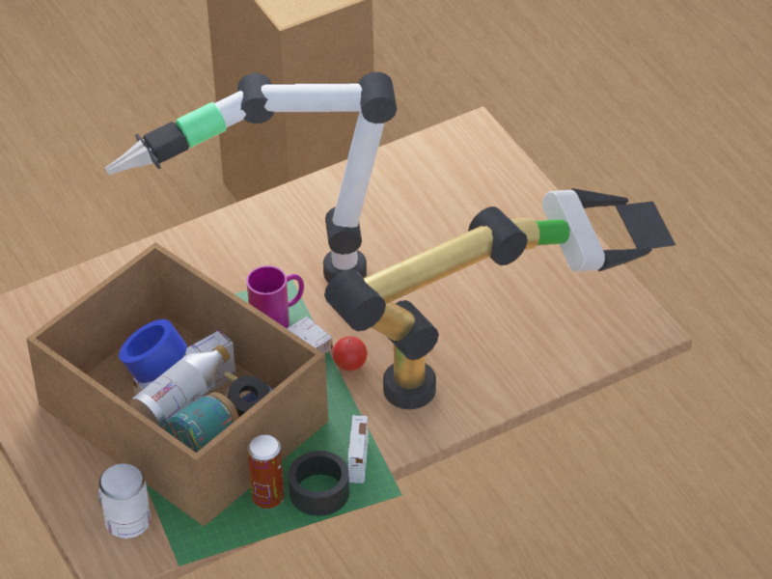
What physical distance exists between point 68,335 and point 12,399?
16.6 centimetres

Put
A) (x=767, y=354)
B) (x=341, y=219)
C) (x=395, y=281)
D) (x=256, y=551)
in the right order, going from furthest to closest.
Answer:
1. (x=767, y=354)
2. (x=256, y=551)
3. (x=341, y=219)
4. (x=395, y=281)

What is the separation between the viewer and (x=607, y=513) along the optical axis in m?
4.950

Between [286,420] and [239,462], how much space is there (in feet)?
0.363

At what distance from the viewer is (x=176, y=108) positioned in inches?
231.63

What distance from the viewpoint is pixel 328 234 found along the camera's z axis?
4.038m

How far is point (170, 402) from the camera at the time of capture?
12.206 feet

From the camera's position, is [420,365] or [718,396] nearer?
[420,365]

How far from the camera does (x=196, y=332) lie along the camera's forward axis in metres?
4.026

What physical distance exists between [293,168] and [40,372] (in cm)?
145.5

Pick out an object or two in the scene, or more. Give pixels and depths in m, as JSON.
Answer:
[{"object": "bottle", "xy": [179, 385], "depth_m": 3.735}]

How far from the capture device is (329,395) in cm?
394.0

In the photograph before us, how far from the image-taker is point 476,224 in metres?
3.841

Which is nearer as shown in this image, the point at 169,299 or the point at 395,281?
the point at 395,281

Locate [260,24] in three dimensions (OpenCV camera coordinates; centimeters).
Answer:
(-27.5, -57.8, 499.6)

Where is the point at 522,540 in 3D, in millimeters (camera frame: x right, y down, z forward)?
(292, 538, 4903)

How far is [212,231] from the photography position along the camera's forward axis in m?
4.222

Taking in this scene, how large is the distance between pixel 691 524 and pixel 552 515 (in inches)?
11.75
